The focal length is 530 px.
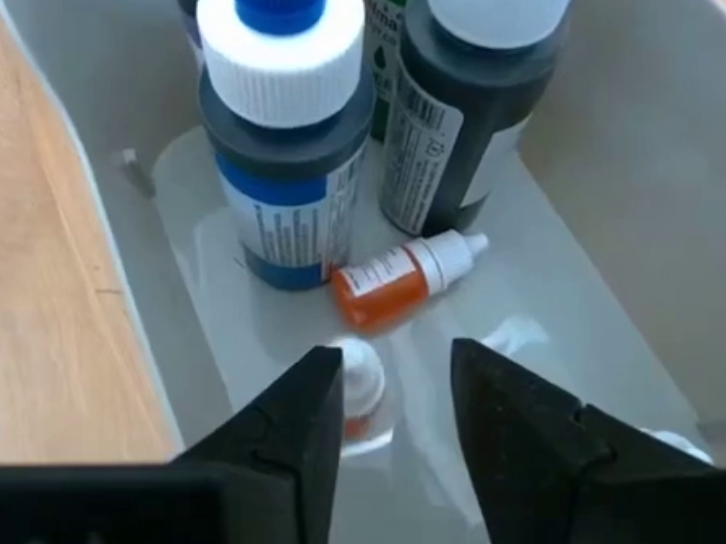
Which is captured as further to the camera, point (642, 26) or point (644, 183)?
point (644, 183)

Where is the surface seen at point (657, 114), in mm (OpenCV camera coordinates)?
(76, -41, 137)

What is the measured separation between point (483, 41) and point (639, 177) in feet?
0.26

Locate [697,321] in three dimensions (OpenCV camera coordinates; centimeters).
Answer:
(9.6, 1.4, 15.3)

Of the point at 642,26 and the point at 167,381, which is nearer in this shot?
the point at 167,381

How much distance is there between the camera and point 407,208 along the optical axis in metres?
0.16

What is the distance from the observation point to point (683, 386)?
6.35 inches

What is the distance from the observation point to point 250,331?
161 millimetres

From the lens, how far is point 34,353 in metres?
0.16

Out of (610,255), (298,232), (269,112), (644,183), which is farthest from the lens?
(610,255)

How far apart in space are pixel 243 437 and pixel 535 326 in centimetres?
12.4

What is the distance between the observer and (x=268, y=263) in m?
0.15

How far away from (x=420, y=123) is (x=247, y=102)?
0.05 metres

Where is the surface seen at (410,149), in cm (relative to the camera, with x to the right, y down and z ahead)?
(1.2, -3.0, 13.1)

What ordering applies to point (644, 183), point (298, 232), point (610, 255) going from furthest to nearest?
1. point (610, 255)
2. point (644, 183)
3. point (298, 232)

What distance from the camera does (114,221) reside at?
0.12 metres

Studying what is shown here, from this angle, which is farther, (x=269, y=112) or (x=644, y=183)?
(x=644, y=183)

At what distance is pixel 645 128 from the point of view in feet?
0.47

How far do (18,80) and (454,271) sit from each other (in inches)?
6.95

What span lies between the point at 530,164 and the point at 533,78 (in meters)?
0.08

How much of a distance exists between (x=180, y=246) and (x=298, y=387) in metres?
0.11

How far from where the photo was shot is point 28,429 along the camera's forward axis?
14.8 cm

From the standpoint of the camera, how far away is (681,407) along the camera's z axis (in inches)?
6.27
